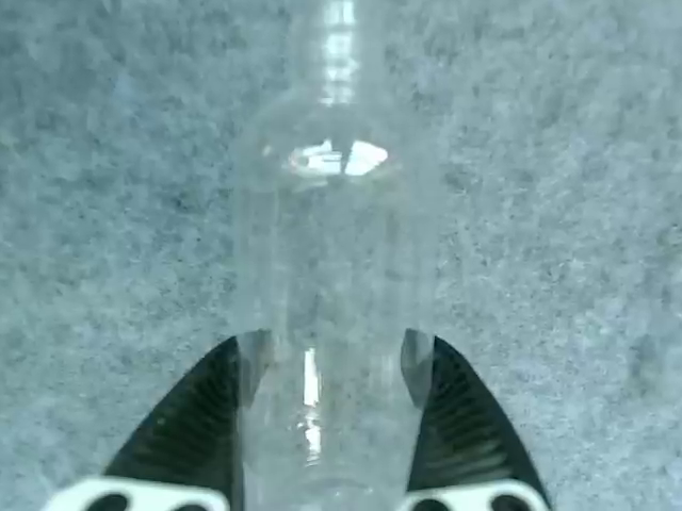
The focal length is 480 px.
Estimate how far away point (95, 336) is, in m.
0.150
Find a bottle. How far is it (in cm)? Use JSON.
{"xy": [335, 201], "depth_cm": 13.1}
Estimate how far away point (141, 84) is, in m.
0.130
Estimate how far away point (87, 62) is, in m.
0.128
